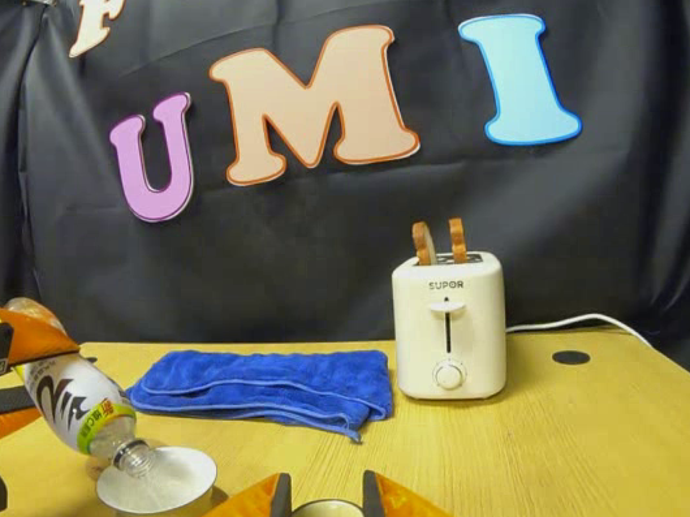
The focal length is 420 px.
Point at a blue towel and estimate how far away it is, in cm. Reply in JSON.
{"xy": [323, 391], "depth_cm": 47.5}
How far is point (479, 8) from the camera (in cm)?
57.7
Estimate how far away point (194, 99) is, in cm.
82.8
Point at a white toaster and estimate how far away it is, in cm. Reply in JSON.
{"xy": [445, 293], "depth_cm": 43.0}
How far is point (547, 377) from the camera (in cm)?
47.5
